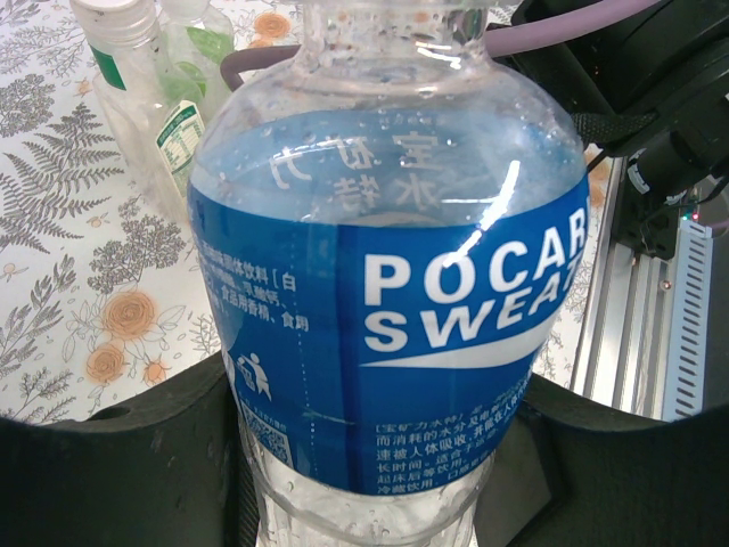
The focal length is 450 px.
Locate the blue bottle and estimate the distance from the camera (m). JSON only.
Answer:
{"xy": [387, 285], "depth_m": 0.061}

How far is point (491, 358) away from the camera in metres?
0.070

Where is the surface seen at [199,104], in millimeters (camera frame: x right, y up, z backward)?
(-115, 122, -319)

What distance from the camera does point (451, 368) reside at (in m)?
0.069

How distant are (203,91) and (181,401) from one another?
332 mm

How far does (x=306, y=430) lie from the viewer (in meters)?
0.080

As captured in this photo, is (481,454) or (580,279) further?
(580,279)

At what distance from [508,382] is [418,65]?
0.177ft

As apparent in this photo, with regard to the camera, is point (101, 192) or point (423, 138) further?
point (101, 192)

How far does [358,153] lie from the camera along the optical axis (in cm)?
6.4

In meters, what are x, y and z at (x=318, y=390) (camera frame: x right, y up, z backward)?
(-0.007, -0.019, -0.073)

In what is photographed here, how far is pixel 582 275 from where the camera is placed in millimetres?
455

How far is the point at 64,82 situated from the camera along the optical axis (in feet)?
1.425

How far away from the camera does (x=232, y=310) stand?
0.074m

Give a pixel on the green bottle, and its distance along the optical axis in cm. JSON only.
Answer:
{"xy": [205, 46], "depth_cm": 34.0}

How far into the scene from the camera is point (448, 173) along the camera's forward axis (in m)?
0.062

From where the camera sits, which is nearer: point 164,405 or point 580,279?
point 164,405

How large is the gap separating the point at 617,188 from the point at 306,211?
545 mm

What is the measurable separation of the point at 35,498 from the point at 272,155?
0.163 ft

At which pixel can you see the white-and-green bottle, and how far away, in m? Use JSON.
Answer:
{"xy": [137, 103], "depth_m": 0.281}
